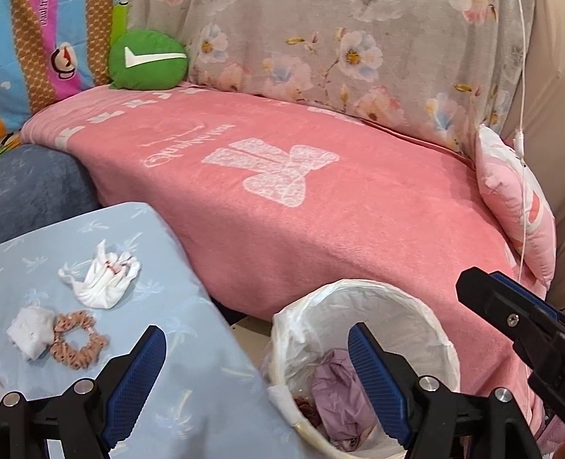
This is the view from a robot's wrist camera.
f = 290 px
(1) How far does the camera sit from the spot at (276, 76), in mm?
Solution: Its depth is about 956 mm.
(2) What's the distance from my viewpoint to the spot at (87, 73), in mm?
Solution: Maybe 814 mm.
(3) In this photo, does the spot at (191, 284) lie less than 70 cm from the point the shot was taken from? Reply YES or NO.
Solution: YES
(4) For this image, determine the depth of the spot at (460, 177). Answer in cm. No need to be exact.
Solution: 71 cm.
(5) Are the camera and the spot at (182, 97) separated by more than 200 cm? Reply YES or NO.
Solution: NO
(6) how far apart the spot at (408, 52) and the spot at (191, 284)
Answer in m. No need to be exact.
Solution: I'd say 0.89 m.
